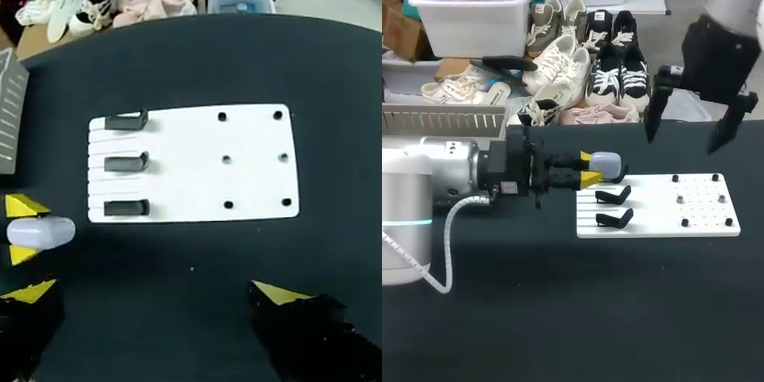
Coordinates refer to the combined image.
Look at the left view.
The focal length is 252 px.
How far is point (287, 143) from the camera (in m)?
0.309
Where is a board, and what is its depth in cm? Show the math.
Pixel: (247, 173)
Edge pixels: (189, 107), (194, 221)
Apparent span = √((194 − 189)² + (221 − 107)²) = 114 px
Real span ≈ 15.9 cm
Depth = focal length × real span ÷ apparent span = 252 × 15.9 ÷ 114 = 35.1 cm
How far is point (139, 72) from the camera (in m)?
0.373
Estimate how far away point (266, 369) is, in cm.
29.7
